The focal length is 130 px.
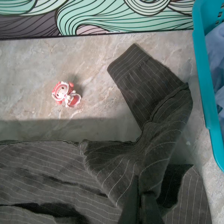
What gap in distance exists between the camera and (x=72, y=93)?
325 mm

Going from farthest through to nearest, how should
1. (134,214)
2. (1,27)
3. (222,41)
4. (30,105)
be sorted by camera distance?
(1,27) → (30,105) → (222,41) → (134,214)

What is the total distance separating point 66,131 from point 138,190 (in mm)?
296

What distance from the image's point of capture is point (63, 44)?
39.3cm

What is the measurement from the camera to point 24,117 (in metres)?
0.397

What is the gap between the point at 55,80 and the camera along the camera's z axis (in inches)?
15.06

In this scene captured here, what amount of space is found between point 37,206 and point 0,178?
12.0cm

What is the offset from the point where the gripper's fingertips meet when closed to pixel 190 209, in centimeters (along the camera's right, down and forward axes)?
(12.4, 11.9, 11.4)

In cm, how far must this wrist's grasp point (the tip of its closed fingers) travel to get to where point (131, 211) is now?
3.3

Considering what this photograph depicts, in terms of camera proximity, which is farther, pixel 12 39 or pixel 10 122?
pixel 12 39

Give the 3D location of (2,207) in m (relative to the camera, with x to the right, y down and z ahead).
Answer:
(-0.242, 0.203, 0.352)

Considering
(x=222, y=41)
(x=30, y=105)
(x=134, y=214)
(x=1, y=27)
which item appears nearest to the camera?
(x=134, y=214)

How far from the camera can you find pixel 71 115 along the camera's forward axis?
34.6cm

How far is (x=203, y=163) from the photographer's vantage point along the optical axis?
0.715ft

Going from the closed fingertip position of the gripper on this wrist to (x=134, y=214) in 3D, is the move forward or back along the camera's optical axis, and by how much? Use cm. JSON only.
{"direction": "back", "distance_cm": 3.4}

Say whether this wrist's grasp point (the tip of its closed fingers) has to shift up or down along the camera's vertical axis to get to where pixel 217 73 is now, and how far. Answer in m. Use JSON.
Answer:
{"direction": "up", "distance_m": 0.115}

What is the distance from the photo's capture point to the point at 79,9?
1.098 feet

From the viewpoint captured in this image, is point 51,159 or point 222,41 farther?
point 51,159

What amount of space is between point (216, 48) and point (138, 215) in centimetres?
25.9

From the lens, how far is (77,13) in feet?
1.126

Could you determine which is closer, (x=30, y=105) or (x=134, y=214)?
(x=134, y=214)

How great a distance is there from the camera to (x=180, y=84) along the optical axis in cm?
25.2

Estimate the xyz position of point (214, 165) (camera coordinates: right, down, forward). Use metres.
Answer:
(0.198, 0.099, 0.210)

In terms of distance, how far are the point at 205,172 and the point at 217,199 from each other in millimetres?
47

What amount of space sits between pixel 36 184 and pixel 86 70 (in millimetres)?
279

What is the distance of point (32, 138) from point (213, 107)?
411mm

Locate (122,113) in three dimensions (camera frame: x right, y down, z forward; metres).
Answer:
(0.027, 0.003, 0.297)
